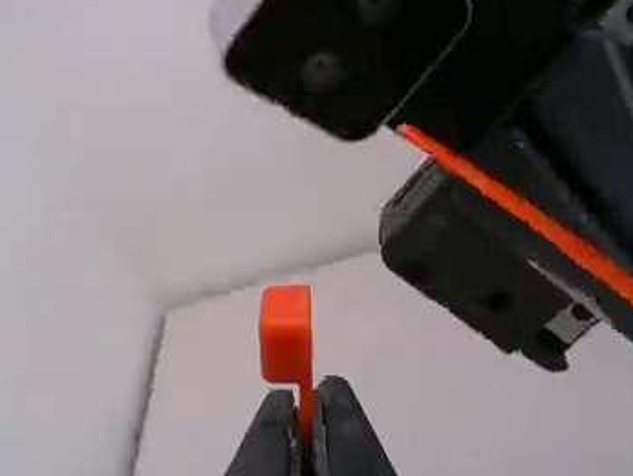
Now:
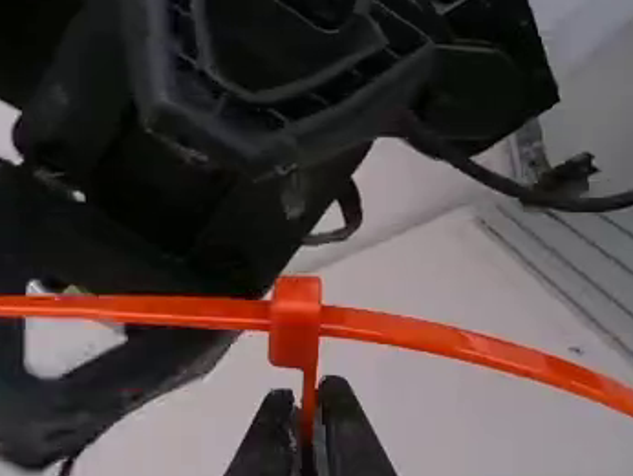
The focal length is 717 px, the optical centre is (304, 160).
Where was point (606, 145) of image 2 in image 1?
out of view
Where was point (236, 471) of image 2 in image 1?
on the gripper
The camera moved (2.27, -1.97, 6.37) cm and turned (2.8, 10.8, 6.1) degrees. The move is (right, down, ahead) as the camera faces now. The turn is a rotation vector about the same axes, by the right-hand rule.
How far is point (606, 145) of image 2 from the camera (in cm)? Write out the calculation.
Match in image 1: out of view, so can't triangulate
Depth ≈ 100.6 cm
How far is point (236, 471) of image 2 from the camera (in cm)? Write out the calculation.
Match in image 1: it moves with the camera, so can't triangulate
Depth ≈ 6.9 cm
